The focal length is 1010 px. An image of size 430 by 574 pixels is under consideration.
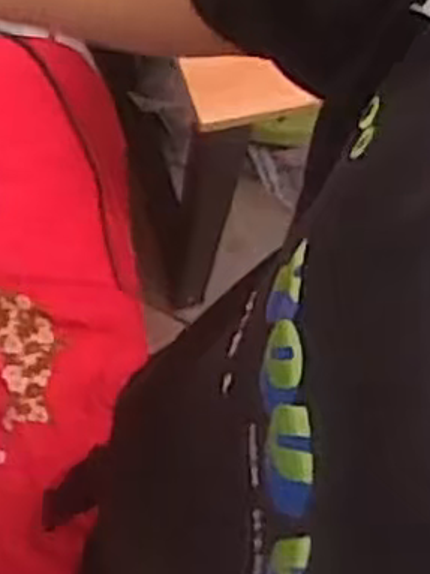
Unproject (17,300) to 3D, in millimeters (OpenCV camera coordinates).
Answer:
(-211, 15, 1073)

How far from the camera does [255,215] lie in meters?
1.71

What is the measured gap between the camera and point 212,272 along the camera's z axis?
5.535ft

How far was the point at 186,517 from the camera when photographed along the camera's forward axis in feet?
1.47

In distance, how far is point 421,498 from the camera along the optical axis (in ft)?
0.80

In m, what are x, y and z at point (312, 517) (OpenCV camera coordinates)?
(0.026, 0.063, 0.296)

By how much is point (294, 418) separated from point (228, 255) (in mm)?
1379

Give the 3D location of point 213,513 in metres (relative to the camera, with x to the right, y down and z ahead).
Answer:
(-0.002, 0.087, 0.414)

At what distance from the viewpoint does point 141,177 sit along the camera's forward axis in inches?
62.39

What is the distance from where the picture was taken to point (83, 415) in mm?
1007

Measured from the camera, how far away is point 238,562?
1.234ft

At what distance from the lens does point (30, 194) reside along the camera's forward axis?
3.620 feet

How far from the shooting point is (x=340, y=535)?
0.27 metres

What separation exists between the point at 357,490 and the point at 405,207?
77 millimetres
